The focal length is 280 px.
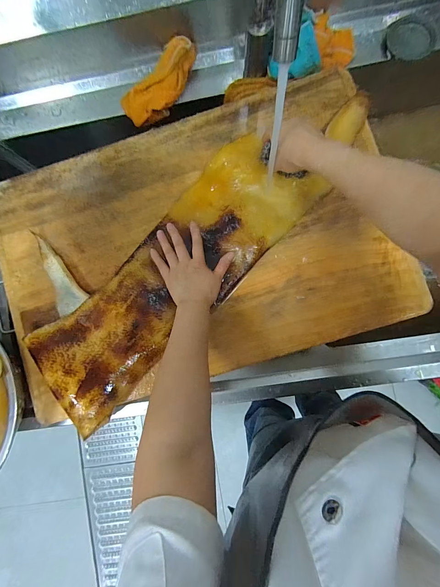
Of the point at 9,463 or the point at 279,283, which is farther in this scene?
the point at 9,463

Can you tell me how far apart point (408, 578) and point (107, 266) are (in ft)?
1.666

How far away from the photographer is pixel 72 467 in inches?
62.09

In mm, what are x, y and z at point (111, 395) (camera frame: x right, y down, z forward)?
(-175, 164, 457)

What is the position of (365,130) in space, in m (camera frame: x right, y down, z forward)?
(0.248, -0.278, 0.486)

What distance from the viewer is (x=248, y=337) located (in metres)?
0.479

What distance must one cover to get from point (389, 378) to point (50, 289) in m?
0.608

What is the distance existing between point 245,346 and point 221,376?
80 millimetres

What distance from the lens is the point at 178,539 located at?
0.223 m

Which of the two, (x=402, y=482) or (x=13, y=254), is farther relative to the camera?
(x=13, y=254)

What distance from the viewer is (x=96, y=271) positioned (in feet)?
1.665

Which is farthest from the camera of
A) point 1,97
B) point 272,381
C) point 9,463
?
point 9,463

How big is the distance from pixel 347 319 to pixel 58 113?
2.192 feet

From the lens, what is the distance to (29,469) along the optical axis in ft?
4.757

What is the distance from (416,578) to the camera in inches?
6.43

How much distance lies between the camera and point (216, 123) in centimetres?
50.4

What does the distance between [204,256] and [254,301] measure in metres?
0.114

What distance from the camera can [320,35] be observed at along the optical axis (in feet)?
1.613

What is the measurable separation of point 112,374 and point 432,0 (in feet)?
2.783

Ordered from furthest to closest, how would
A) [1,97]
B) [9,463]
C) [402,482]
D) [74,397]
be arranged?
1. [9,463]
2. [1,97]
3. [74,397]
4. [402,482]

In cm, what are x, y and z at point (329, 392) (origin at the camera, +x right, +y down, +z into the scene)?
(18.8, 16.9, 48.7)

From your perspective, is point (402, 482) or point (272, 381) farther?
point (272, 381)

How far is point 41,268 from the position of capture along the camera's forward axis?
51.1cm
